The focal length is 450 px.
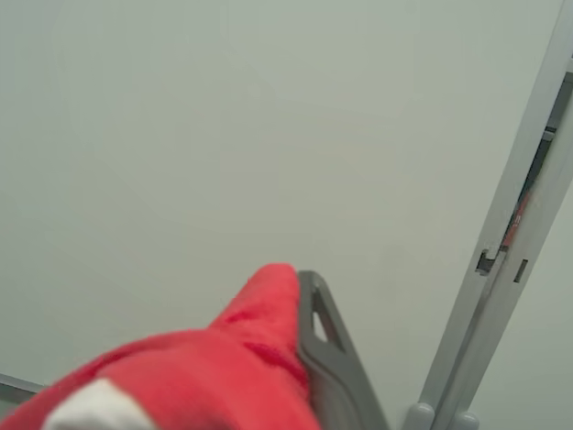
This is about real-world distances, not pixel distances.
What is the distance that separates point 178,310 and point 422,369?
387mm

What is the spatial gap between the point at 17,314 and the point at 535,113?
83.5cm

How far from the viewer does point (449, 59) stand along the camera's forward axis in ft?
1.869

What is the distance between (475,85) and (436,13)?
10.0 cm

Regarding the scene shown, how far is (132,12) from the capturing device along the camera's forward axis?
0.591 m

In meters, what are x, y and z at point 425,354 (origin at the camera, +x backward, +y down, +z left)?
(-0.670, 0.210, -0.210)

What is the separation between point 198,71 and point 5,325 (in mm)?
543

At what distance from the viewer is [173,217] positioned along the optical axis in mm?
661

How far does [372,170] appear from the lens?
615 millimetres

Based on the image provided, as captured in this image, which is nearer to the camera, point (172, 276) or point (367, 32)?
point (367, 32)

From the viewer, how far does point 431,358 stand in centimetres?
67.0

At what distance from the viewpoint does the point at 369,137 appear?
60.4 centimetres

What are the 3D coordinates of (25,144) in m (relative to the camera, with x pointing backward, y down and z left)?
(-0.656, -0.104, 0.383)

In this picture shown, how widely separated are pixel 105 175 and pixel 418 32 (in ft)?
1.522

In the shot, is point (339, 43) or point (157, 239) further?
point (157, 239)

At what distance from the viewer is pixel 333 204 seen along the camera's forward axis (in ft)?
2.072

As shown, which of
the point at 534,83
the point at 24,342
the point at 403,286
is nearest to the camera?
the point at 534,83

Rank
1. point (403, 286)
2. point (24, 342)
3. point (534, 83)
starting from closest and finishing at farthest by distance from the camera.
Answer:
point (534, 83), point (403, 286), point (24, 342)

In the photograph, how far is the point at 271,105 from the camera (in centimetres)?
60.7

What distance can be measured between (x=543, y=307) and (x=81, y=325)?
709mm

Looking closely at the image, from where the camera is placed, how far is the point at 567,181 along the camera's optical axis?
0.593m

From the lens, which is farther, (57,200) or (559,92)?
(57,200)

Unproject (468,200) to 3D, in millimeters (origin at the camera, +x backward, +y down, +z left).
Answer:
(-612, -19, -244)
